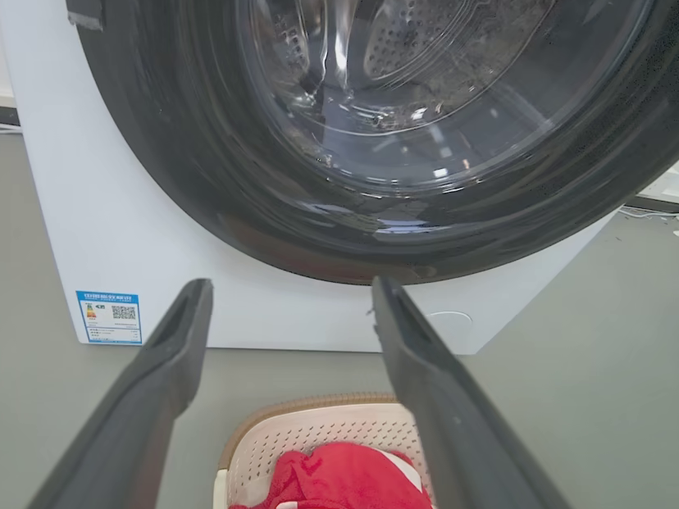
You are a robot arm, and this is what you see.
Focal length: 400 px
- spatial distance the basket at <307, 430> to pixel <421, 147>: 31 cm
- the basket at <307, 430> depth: 42 cm
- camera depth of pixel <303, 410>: 40 cm
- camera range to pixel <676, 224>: 113 cm
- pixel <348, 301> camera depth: 50 cm
